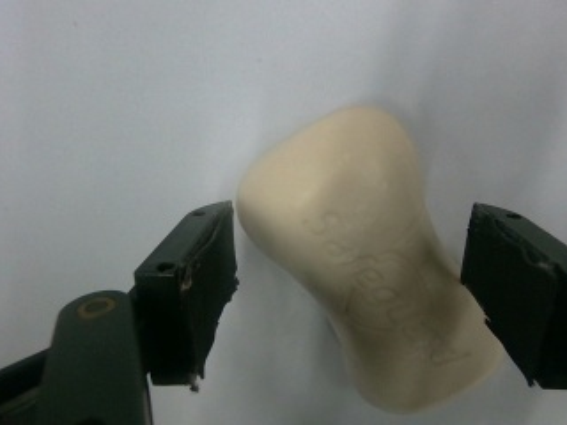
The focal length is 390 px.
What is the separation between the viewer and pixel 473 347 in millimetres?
101

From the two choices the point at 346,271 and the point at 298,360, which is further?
the point at 298,360

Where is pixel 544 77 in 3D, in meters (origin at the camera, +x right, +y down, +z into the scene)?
(0.082, -0.043, 0.115)

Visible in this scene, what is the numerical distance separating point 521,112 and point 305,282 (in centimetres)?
8.8

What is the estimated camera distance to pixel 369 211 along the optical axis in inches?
3.79

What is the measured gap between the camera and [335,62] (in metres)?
0.117

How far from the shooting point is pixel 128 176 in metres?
0.129

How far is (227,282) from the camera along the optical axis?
95 mm

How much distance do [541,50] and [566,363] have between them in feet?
0.314

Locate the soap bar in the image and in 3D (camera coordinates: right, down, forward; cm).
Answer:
(371, 257), at (2.3, 1.2, 9.9)

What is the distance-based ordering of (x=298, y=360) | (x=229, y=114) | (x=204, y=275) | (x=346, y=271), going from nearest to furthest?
(x=204, y=275), (x=346, y=271), (x=229, y=114), (x=298, y=360)

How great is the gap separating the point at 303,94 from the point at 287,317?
78 mm

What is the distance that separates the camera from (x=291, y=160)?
0.334ft

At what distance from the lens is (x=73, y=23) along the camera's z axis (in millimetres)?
119

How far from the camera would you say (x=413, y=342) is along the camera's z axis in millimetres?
105

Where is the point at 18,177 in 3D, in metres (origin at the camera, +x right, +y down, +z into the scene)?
(-0.086, -0.011, 0.131)

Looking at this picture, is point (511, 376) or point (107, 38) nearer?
point (107, 38)

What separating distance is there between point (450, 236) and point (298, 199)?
0.206ft
